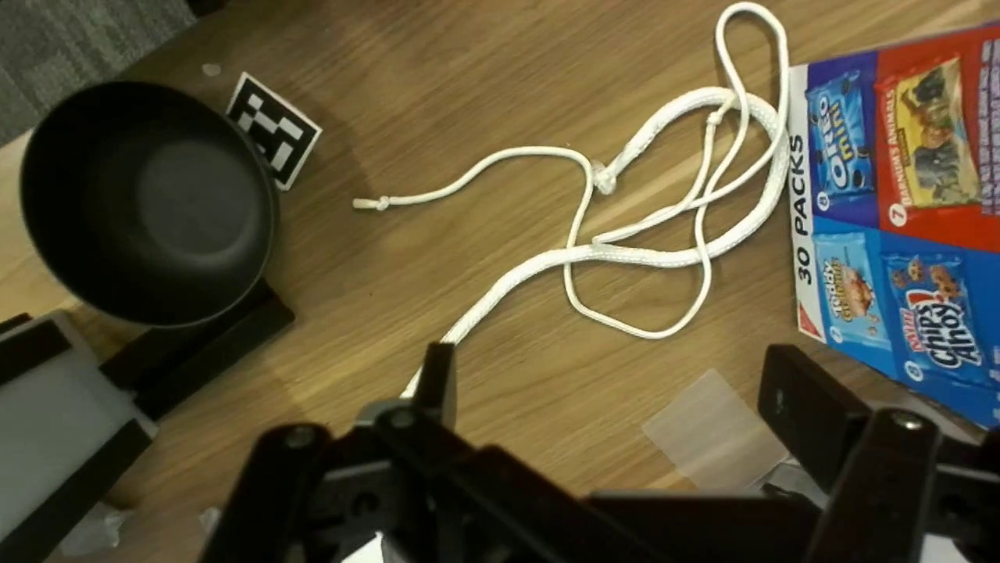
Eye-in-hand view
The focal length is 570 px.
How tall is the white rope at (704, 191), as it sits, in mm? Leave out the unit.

15

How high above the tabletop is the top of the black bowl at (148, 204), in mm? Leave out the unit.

66

